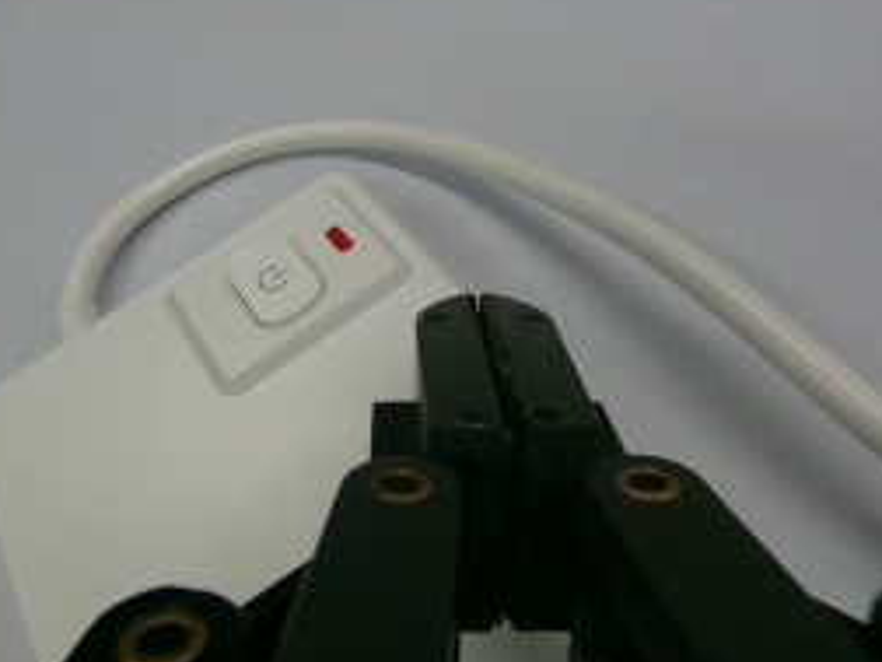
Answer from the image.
What's the z-distance of the power button from the camera? Answer: It's about 133 millimetres away.
What's the actual width across the power button? Answer: Probably around 12 millimetres.
